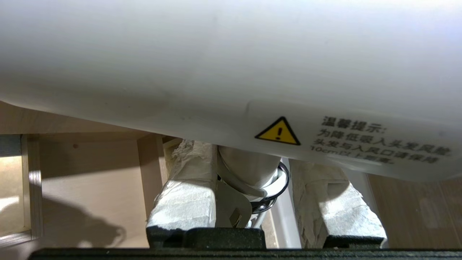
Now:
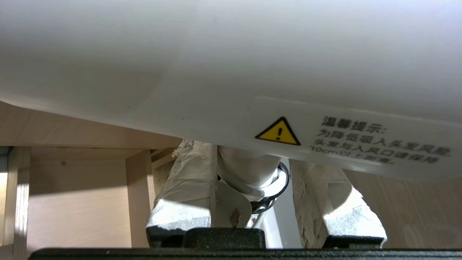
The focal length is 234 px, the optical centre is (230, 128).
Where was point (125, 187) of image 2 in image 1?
[138, 168]
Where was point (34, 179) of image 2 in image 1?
[46, 163]
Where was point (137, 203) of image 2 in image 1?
[151, 184]
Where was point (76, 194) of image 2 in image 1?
[90, 176]
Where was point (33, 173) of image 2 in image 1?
[44, 157]
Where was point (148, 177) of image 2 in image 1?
[160, 159]
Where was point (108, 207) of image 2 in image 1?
[123, 187]
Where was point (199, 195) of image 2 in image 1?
moved
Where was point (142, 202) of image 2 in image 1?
[155, 183]
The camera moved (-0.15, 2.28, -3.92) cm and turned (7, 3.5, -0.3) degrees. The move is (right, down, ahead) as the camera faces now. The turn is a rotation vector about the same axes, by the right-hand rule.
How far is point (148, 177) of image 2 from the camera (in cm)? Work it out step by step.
Match in image 1: (160, 159)
Lens distortion: small
Without the rotation = (160, 159) rotated by (-7, -3.5, 0.3) degrees = (142, 189)
Disparity in y = 189 − 177 = 12 px
Pixels from centre = 189 − 128 = 61 px
Depth = (focal length × move down − pixels from centre × move ahead) / disparity = (234 × 2.28 − 61 × (-3.92)) / 12 = (533.52 − (-239.12)) / 12 = 772.64 / 12 = 64.4 cm
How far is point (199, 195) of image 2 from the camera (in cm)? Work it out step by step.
Match in image 1: it moved, so can't triangulate
Depth ≈ 8.6 cm
